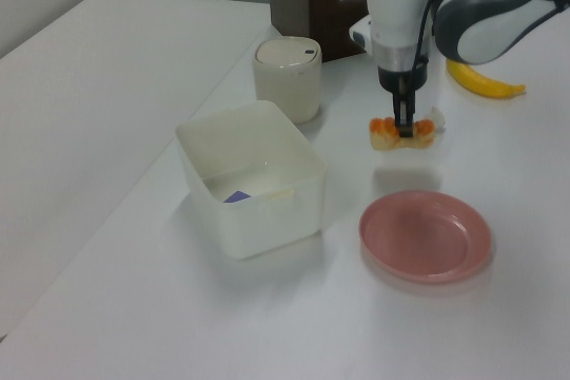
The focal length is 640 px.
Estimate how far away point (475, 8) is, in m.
0.79
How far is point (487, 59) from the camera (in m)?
0.82
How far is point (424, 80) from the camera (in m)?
0.99
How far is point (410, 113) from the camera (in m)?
1.05
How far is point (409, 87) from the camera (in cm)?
98.0
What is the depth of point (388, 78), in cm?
97.8
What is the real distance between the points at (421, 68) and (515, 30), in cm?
18.9
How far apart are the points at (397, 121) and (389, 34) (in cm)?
16.0
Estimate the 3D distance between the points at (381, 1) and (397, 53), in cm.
9.1
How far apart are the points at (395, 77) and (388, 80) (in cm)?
1.6
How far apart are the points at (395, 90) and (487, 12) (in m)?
0.23
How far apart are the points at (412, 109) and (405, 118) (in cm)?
4.4
